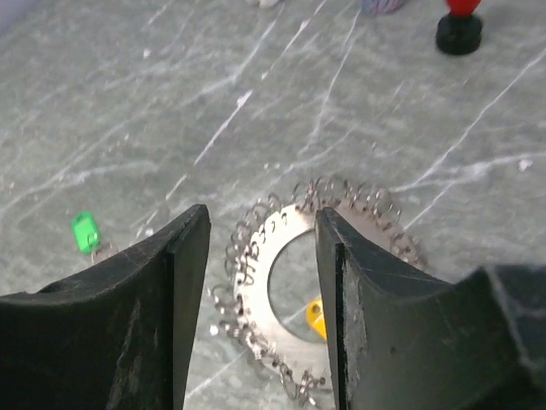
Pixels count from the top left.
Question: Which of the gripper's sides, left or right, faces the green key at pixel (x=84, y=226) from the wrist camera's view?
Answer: left

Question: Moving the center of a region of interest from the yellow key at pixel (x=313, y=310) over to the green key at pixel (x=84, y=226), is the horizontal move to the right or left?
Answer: left

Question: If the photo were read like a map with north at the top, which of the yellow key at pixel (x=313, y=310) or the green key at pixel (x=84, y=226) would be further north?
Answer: the green key

